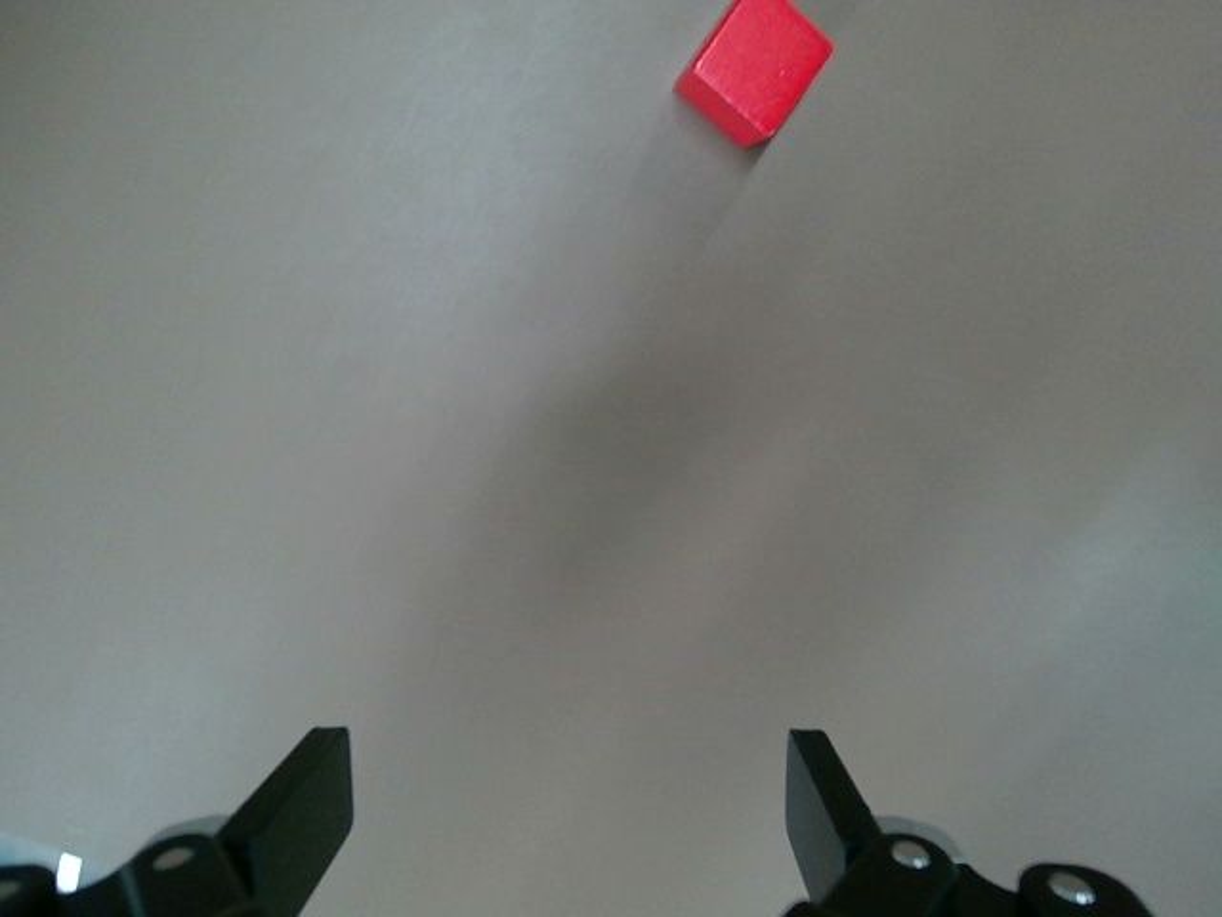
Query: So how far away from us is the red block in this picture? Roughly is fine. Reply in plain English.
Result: Roughly 33 cm.
